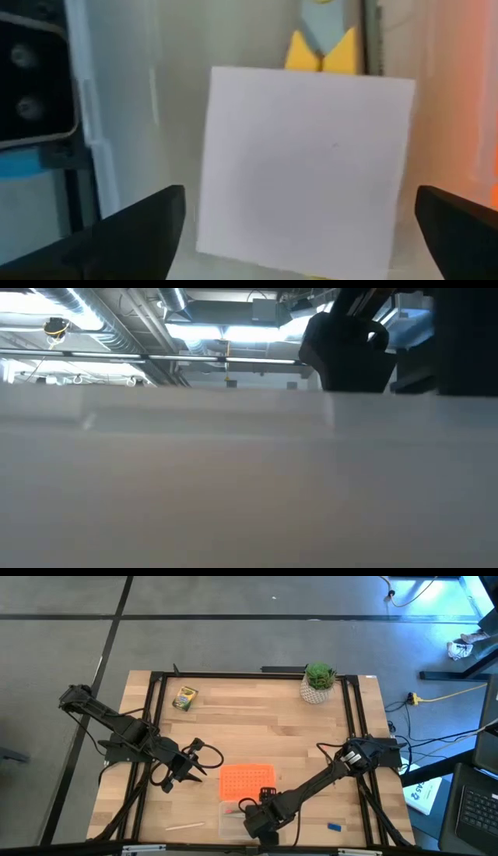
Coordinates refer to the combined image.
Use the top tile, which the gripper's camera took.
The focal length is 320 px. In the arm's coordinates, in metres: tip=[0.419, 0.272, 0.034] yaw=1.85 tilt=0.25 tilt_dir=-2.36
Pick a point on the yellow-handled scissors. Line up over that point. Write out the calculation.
Yellow-handled scissors: pixel (323, 41)
Spot straight below the gripper: (304, 201)
Error right in the picture ~ 0.006 m
Error up in the picture ~ 0.058 m
Picture right, in the arm's axes = (cos(yaw), sin(yaw)) = (cos(1.85), sin(1.85)) = (-0.276, 0.961)
Picture up, in the arm's axes = (-sin(yaw), cos(yaw)) = (-0.961, -0.276)
Move = error right * picture right + error up * picture up = 0.006 * (-0.276, 0.961) + 0.058 * (-0.961, -0.276) = (-0.057, -0.010) m
Target = tip + move = (0.419, 0.272) + (-0.057, -0.010) = (0.362, 0.262) m
Distance to move = sqrt((-0.057)**2 + (-0.010)**2) = 0.058 m
Lined up before moving (within 0.02 m)? 0.058 >= 0.02, so no
